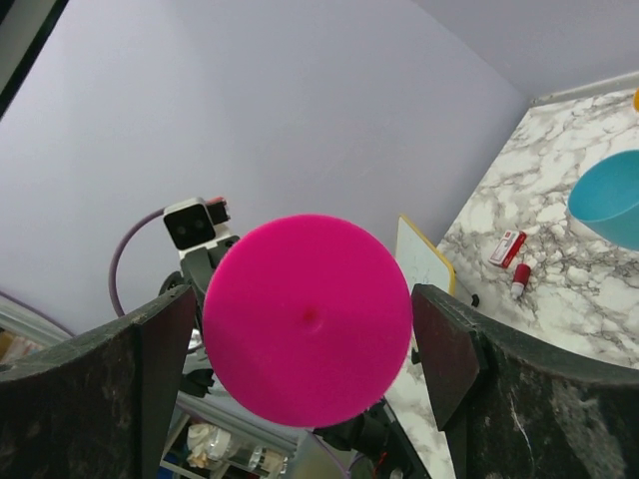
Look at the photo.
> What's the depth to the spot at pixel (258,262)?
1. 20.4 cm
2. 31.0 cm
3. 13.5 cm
3. 13.5 cm
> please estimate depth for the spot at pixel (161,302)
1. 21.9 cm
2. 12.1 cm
2. 12.1 cm
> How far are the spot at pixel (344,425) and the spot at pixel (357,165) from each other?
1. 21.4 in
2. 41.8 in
1. 21.4 in
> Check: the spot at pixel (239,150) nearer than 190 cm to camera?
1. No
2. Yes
2. Yes
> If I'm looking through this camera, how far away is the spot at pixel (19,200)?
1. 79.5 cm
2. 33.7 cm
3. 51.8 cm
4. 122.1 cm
1. 79.5 cm
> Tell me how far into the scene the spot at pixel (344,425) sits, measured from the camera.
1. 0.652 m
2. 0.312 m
1. 0.652 m
